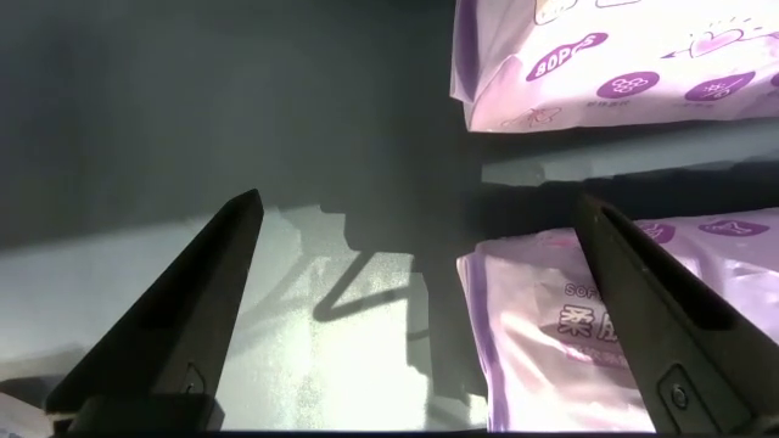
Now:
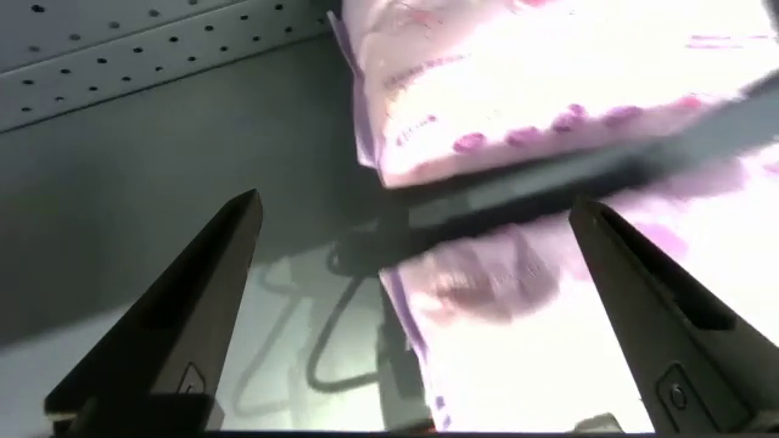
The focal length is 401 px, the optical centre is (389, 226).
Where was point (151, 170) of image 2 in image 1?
[151, 56]
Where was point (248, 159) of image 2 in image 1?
[281, 59]
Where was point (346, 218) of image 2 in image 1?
[404, 163]
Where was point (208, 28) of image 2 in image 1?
out of view
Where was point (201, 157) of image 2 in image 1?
[217, 46]
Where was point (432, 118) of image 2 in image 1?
[600, 38]
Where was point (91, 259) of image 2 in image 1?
[75, 165]
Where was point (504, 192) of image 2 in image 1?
[636, 162]
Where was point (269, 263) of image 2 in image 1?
[295, 207]
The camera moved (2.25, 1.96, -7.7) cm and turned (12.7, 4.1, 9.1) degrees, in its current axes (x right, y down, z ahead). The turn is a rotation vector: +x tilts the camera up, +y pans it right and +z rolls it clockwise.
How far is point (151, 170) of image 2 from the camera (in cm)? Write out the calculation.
Same point in image 1: (151, 56)
Lens distortion: small
Corrected for the turn = (151, 56) rotated by (-12.7, -4.1, -9.1) degrees = (108, 188)
Parallax in x = 108 - 151 = -43 px
Pixels from centre = 108 - 389 = -281 px
Depth = (focal length * move right - pixels from centre * move ahead) / parallax = (401 * 2.25 - (-281) * (-7.7)) / (-43) = (902.25 - 2163.7) / (-43) = -1261.45 / (-43) = 29.3 cm
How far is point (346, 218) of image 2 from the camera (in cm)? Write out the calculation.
Same point in image 1: (404, 163)
Lens distortion: small
Corrected for the turn = (404, 163) rotated by (-12.7, -4.1, -9.1) degrees = (372, 253)
Parallax in y = 253 - 218 = 35 px
Pixels from centre = 253 - 226 = 27 px
Depth = (focal length * move down - pixels from centre * move ahead) / parallax = (401 * 1.96 - 27 * (-7.7)) / 35 = (785.96 - (-207.9)) / 35 = 993.86 / 35 = 28.4 cm
